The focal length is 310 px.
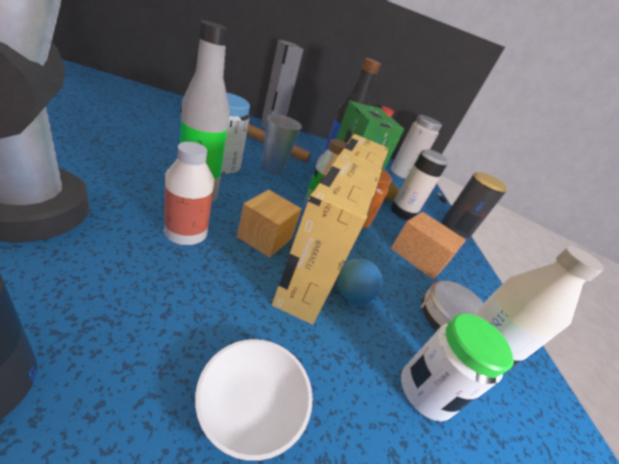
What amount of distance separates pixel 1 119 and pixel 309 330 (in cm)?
34.3

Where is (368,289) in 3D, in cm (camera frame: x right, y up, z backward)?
(7.0, -6.9, -37.3)

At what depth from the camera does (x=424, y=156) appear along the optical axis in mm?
553

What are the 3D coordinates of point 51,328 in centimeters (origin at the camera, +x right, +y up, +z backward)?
(-22.7, -8.5, -27.5)

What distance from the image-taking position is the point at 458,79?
76.1 centimetres

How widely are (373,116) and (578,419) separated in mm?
487

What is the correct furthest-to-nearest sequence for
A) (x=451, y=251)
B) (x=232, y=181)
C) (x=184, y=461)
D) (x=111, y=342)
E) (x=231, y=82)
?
1. (x=231, y=82)
2. (x=232, y=181)
3. (x=451, y=251)
4. (x=111, y=342)
5. (x=184, y=461)

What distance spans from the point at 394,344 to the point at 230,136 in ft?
1.29

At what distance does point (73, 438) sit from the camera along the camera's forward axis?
0.731 ft

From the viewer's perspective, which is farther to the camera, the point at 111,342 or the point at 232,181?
the point at 232,181

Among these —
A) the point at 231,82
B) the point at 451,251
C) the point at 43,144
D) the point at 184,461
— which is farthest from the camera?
the point at 231,82

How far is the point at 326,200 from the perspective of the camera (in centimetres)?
27.4

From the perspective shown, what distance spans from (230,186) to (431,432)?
43.9 centimetres

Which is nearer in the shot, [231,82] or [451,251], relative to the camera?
[451,251]

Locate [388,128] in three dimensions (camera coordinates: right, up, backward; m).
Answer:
(0.128, 0.168, -0.506)

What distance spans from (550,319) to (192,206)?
1.235ft

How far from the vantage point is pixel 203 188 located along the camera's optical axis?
35.9cm

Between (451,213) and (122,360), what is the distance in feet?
1.95

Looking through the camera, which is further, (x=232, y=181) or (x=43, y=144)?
(x=232, y=181)

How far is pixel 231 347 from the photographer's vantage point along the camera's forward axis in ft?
0.94

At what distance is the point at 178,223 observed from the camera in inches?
14.88

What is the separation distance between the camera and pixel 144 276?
344 millimetres

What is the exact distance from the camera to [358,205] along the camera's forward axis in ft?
0.93
